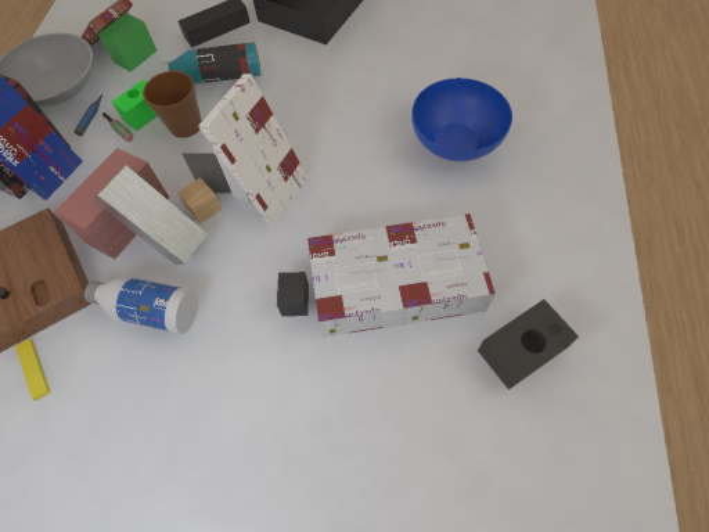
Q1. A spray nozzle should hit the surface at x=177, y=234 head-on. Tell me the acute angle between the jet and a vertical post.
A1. 45 degrees

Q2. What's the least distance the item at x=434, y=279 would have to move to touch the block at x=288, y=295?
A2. 0.9 centimeters

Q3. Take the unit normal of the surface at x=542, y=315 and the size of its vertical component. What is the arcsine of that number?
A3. 90 degrees

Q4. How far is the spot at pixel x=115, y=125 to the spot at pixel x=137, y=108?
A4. 5.0 centimeters

